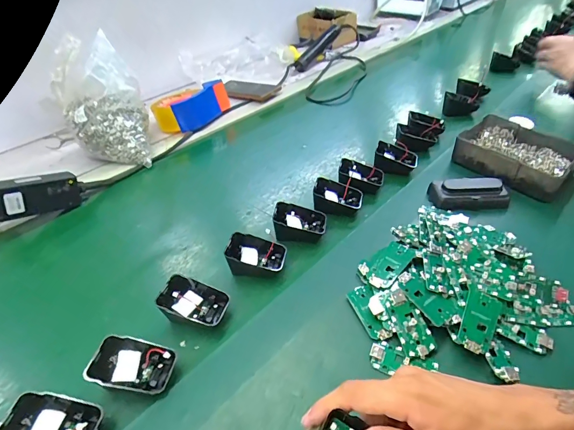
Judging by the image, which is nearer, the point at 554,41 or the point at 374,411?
the point at 374,411

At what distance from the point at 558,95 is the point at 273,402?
84.8 cm

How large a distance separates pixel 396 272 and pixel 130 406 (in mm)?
300

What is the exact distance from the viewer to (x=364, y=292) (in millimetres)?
389

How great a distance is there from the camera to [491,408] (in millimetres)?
223

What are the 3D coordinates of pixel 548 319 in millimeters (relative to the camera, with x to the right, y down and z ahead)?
(272, 108, 352)

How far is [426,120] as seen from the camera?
64.3 centimetres

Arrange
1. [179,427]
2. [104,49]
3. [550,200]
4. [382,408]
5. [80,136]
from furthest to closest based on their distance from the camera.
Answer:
[80,136] > [104,49] > [550,200] > [179,427] > [382,408]

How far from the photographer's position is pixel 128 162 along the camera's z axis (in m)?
0.658

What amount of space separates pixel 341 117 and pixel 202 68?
0.373 metres

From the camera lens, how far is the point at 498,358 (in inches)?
12.79

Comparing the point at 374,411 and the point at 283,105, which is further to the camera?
the point at 283,105

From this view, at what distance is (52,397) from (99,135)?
439 mm

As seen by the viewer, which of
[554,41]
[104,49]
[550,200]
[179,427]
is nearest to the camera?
[179,427]

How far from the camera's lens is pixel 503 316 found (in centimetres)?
35.2

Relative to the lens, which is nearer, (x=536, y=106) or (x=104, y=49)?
(x=104, y=49)

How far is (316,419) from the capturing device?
25.0cm

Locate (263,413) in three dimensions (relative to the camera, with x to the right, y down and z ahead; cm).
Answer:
(-1.9, 17.3, 31.4)

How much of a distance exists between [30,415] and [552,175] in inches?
25.71

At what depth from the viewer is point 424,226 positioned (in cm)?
44.3

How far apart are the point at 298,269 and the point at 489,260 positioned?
220 millimetres

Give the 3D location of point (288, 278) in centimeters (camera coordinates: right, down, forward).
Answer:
(0.3, 7.7, 43.5)

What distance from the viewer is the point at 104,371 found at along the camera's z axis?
0.335 m
